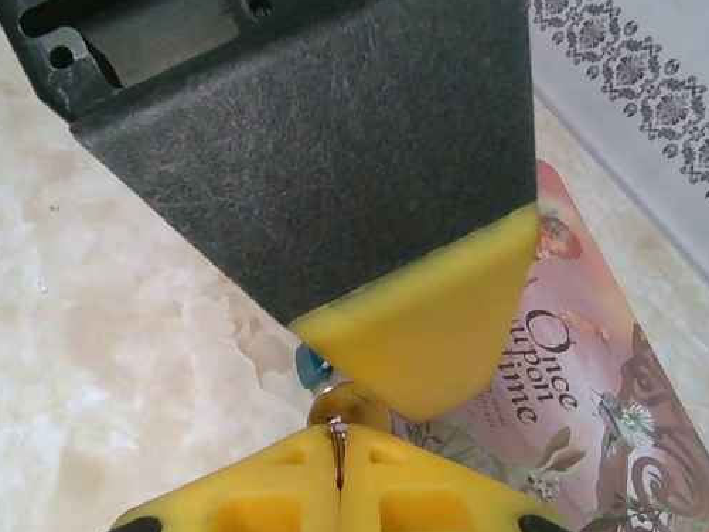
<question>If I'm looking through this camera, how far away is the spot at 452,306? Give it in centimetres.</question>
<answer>approximately 7.5 cm</answer>
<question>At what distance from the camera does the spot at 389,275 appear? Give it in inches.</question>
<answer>approximately 2.7 in</answer>
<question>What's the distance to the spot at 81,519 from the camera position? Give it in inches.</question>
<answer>approximately 9.9 in</answer>
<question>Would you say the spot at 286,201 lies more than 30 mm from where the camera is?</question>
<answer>yes</answer>
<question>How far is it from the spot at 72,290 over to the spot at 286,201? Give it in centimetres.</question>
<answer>approximately 28.7 cm</answer>
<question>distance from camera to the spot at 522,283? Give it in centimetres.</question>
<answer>approximately 7.8 cm</answer>
